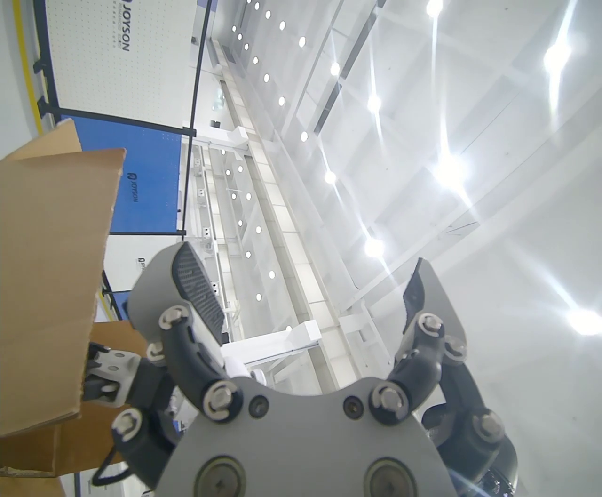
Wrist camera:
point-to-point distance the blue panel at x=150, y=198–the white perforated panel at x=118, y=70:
3.9 feet
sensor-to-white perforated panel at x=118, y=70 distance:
5.0 feet
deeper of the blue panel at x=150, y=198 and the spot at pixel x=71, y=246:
the blue panel at x=150, y=198
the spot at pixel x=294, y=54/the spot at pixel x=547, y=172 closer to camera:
the spot at pixel x=547, y=172
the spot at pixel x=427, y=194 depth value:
14.6 feet
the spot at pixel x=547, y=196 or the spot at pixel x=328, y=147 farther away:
the spot at pixel x=328, y=147
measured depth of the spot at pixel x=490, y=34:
10.2 feet
